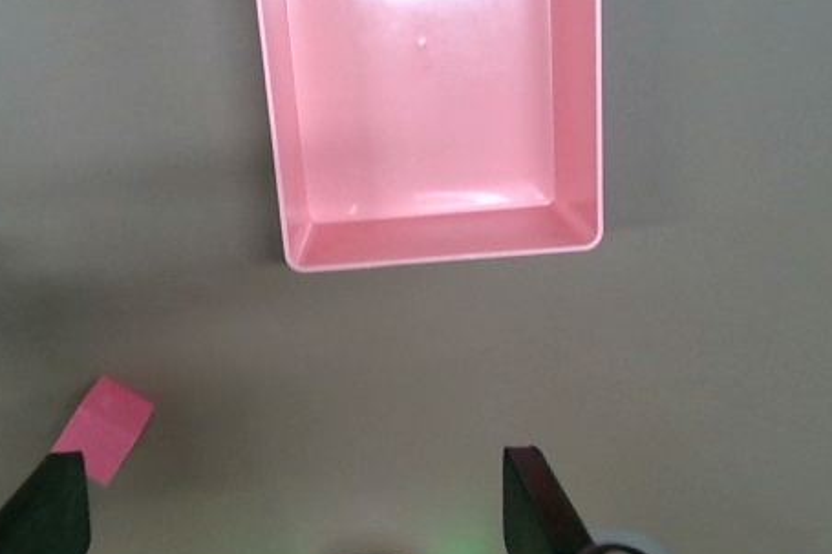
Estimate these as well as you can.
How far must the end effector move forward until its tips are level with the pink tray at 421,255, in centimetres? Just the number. 38.5
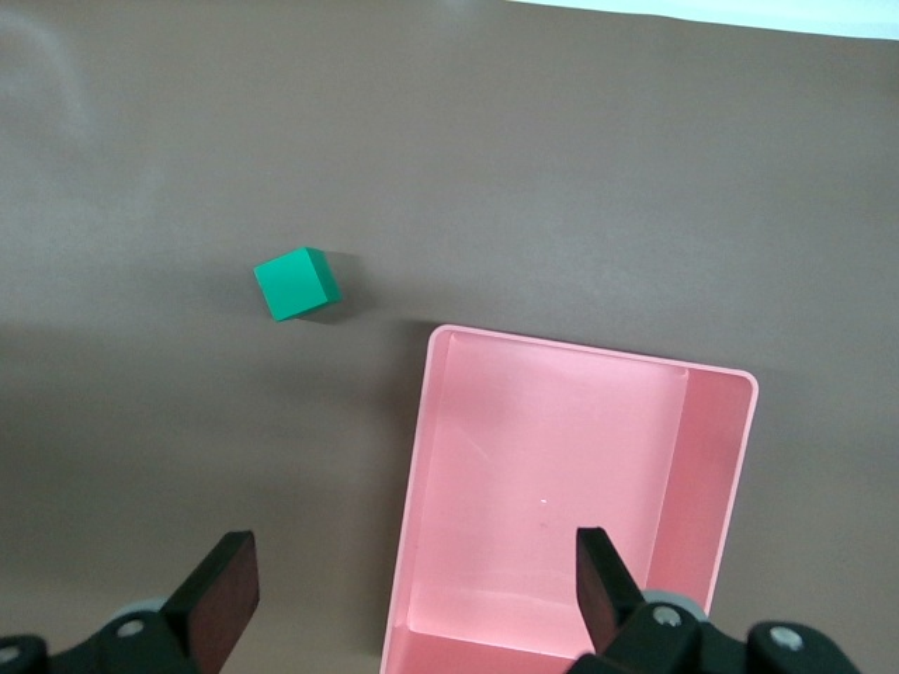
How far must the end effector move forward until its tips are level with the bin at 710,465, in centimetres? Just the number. 26.3
